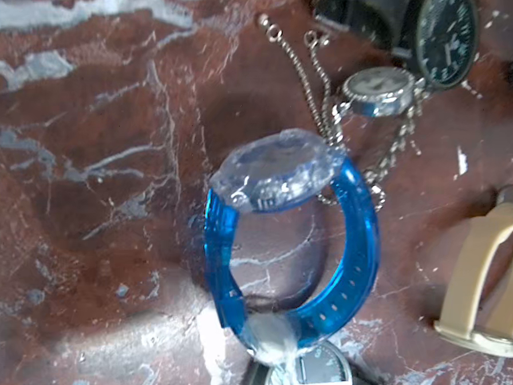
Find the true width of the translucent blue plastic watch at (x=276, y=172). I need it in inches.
Around 2.6 in across.
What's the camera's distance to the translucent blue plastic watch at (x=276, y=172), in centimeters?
The camera is 11.8 cm from the translucent blue plastic watch at (x=276, y=172).
